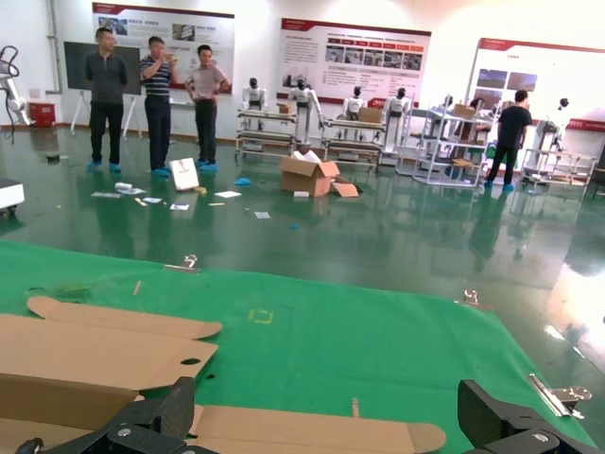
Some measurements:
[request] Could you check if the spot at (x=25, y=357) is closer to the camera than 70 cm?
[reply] yes
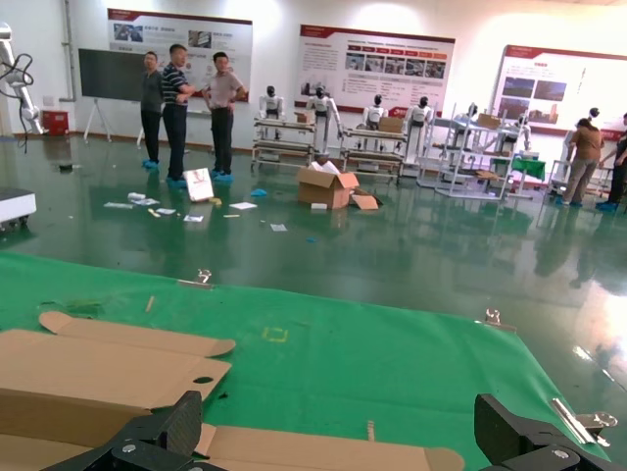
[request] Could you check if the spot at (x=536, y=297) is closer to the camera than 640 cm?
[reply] yes
